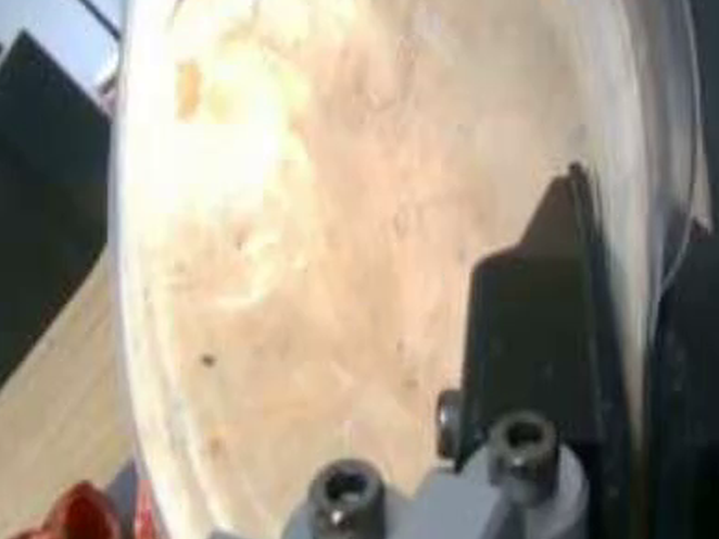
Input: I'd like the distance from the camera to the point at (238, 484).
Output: 19.5 cm
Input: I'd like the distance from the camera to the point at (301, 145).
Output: 19.7 cm
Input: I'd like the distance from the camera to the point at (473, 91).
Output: 16.4 cm
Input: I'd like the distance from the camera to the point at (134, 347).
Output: 21.7 cm
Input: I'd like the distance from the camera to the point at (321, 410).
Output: 18.9 cm
